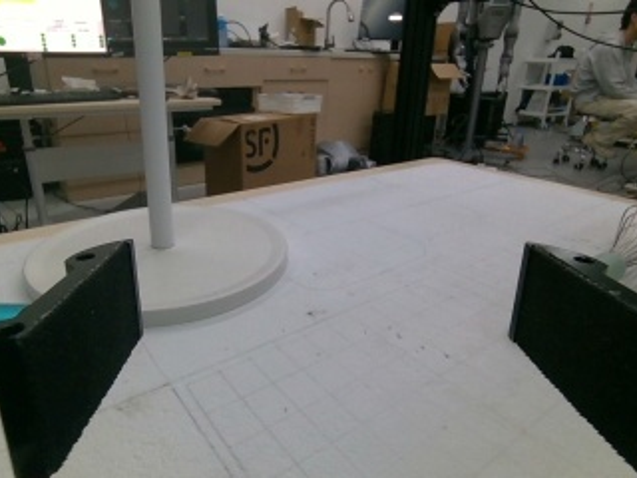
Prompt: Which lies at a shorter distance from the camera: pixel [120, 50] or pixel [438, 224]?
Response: pixel [438, 224]

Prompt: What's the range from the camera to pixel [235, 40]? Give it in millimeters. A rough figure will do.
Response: 3092

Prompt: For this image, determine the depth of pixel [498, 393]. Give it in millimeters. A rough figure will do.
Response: 240

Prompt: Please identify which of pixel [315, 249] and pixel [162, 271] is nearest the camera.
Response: pixel [162, 271]

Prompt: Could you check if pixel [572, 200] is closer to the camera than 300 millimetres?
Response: no

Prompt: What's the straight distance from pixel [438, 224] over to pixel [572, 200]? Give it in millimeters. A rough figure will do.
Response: 230

